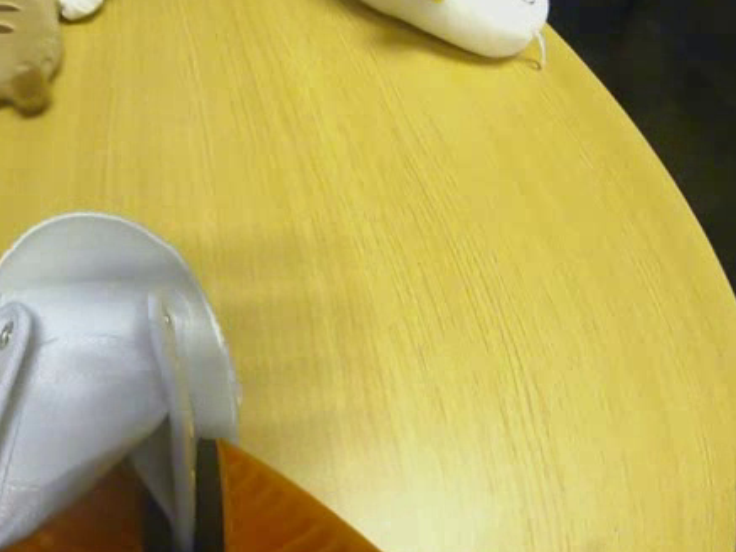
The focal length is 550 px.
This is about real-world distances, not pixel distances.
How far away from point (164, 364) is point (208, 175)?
0.750 feet

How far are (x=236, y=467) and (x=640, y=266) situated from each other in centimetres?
33.8

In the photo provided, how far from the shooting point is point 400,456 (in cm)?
27.6

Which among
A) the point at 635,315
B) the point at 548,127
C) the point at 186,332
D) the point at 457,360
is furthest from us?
the point at 548,127

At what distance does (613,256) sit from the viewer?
0.37 metres

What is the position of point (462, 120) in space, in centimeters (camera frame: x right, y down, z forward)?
(7.8, -13.3, 41.0)

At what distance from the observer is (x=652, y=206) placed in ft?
1.31

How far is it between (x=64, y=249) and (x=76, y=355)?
0.147ft

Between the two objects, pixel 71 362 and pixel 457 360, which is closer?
pixel 71 362

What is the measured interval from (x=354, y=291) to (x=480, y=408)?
0.346 ft

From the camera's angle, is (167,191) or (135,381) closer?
(135,381)

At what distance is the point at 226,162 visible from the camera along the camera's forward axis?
354 mm

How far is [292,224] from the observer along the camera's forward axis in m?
0.34

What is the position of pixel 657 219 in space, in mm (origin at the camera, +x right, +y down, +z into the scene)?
(235, -42, 394)

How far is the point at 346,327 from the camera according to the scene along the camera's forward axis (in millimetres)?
308

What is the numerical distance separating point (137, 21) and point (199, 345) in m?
0.42

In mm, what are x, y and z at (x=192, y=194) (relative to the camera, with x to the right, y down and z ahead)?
(-111, -60, 337)

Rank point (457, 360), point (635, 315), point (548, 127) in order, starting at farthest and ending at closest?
point (548, 127) > point (635, 315) > point (457, 360)

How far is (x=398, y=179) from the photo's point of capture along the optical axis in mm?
369

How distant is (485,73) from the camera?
44.8 centimetres

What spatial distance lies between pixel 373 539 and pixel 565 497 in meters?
0.11

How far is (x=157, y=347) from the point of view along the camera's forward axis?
15.2 cm

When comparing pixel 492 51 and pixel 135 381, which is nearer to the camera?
pixel 135 381
